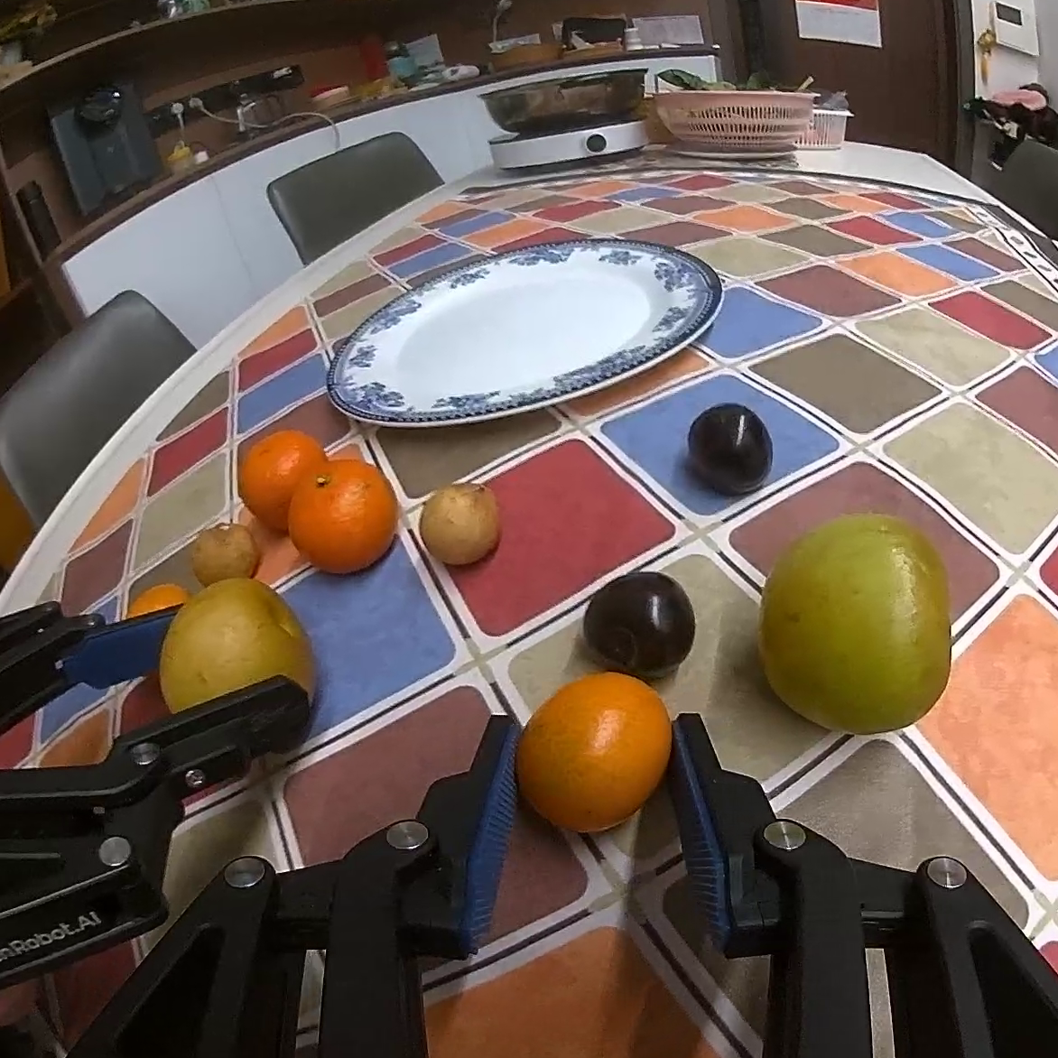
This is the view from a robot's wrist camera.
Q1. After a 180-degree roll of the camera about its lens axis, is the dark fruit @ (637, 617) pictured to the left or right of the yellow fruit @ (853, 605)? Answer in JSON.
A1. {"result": "right"}

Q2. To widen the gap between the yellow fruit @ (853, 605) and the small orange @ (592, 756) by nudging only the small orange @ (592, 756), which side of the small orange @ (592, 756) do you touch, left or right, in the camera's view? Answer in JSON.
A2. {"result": "right"}

